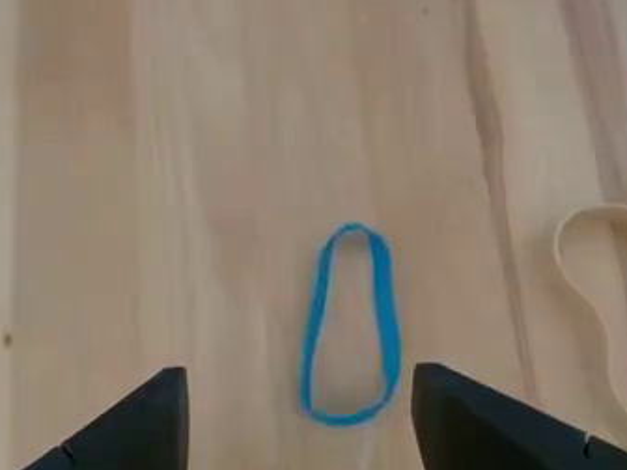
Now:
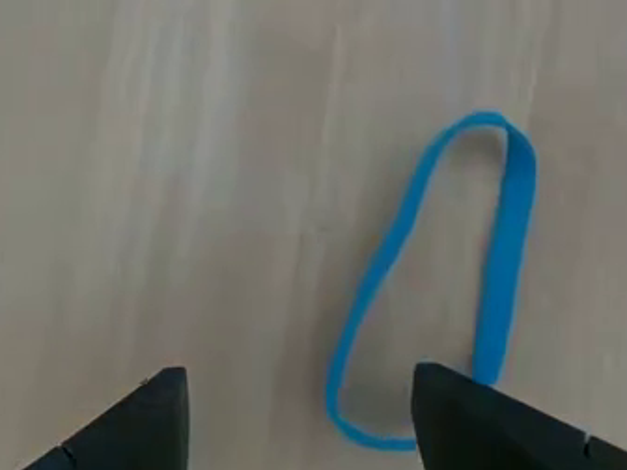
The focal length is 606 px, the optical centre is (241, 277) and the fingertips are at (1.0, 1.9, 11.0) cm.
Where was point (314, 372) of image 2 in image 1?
[292, 393]
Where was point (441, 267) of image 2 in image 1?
[351, 317]
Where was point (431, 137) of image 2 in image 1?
[325, 242]
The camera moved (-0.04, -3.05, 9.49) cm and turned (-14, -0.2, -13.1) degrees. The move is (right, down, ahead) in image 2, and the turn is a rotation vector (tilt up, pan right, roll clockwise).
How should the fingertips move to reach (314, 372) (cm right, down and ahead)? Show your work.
Same point in image 1: (292, 393)
Lens distortion: small
With the camera's turn undone = (292, 393) rotated by (14, 0.2, 13.1) degrees = (283, 253)
Parallax in y = 253 - 372 = -119 px
Pixels from centre = 253 - 277 = -24 px
Depth = (focal length * move down - pixels from centre * move ahead) / parallax = (606 * (-3.05) - (-24) * 9.49) / (-119) = (-1848.3 - (-227.76)) / (-119) = -1620.54 / (-119) = 13.6 cm
Right of the camera = (x - centre x) * depth / focal length = (314 - 241) * 13.6 / 606 = 1.6 cm
Down from the camera = (y - centre y) * depth / focal length = (372 - 277) * 13.6 / 606 = 2.1 cm
Offset = (right, down, depth) - fingertips = (1.6, 2.1, 13.6) - (1.0, 1.9, 11.0) = (0.6, 0.2, 2.6) cm
Between the fingers? no
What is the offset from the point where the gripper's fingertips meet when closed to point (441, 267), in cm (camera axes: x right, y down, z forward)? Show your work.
Same point in image 1: (351, 317)
Lens distortion: small
With the camera's turn undone = (351, 317) rotated by (14, 0.2, 13.1) degrees = (359, 194)
Parallax in x = 359 - 441 = -82 px
Pixels from centre = 359 - 241 = 118 px
Depth = (focal length * move right - pixels from centre * move ahead) / parallax = (606 * (-0.04) - 118 * 9.49) / (-82) = (-24.24 - 1119.82) / (-82) = -1144.06 / (-82) = 14.0 cm
Right of the camera = (x - centre x) * depth / focal length = (441 - 241) * 14.0 / 606 = 4.6 cm
Down from the camera = (y - centre y) * depth / focal length = (267 - 277) * 14.0 / 606 = -0.2 cm
Offset = (right, down, depth) - fingertips = (4.6, -0.2, 14.0) - (1.0, 1.9, 11.0) = (3.6, -2.1, 3.0) cm
Between the fingers? no
